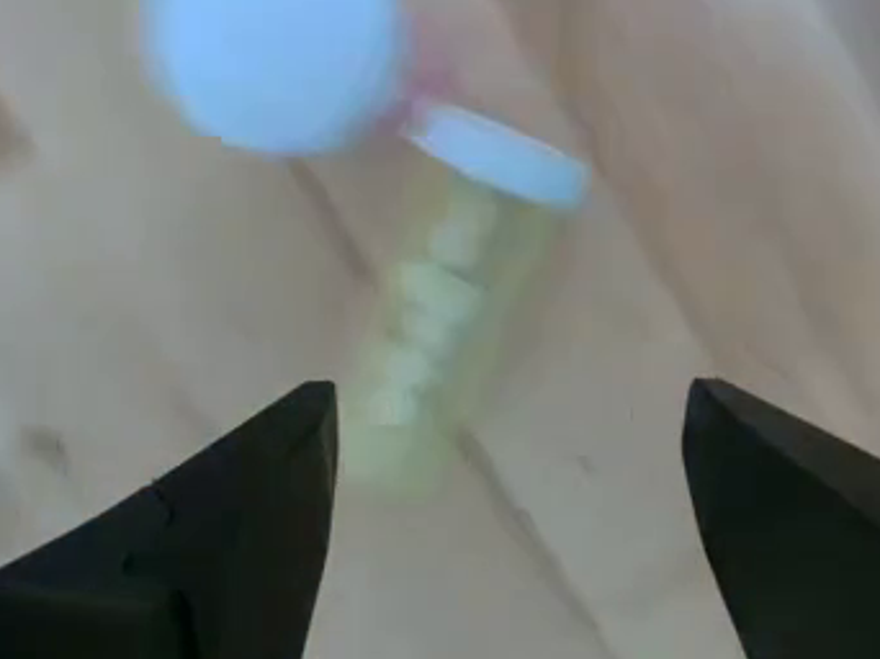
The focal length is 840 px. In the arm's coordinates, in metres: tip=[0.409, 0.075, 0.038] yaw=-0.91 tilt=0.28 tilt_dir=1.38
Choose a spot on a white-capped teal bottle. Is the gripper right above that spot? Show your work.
White-capped teal bottle: pixel (268, 16)
Spot straight below the gripper: (537, 340)
Error right in the image ≈ -0.024 m
Error up in the image ≈ 0.048 m
Image right, in the arm's axes = (cos(yaw), sin(yaw)) = (cos(-0.91), sin(-0.91)) = (0.614, -0.790)
Image up, in the arm's axes = (-sin(yaw), cos(yaw)) = (0.790, 0.614)
Move = error right × image right + error up × image up = -0.024 × (0.614, -0.790) + 0.048 × (0.790, 0.614) = (0.023, 0.048) m
Target = tip + move = (0.409, 0.075) + (0.023, 0.048) = (0.432, 0.123) m
Distance to move = √(0.023² + 0.048²) = 0.053 m
Lined up (within 0.02 m)? 0.053 ≥ 0.02, so no
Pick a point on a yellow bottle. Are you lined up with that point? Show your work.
Yellow bottle: pixel (433, 310)
Spot straight below the gripper: (537, 340)
Error right in the image ≈ -0.019 m
Error up in the image ≈ 0.005 m
Image right, in the arm's axes = (cos(yaw), sin(yaw)) = (cos(-0.91), sin(-0.91)) = (0.614, -0.790)
Image up, in the arm's axes = (-sin(yaw), cos(yaw)) = (0.790, 0.614)
Move = error right × image right + error up × image up = -0.019 × (0.614, -0.790) + 0.005 × (0.790, 0.614) = (-0.008, 0.018) m
Target = tip + move = (0.409, 0.075) + (-0.008, 0.018) = (0.401, 0.093) m
Distance to move = √((-0.008)² + 0.018²) = 0.01970 m
Lined up (within 0.02 m)? 0.01970 < 0.02, so yes
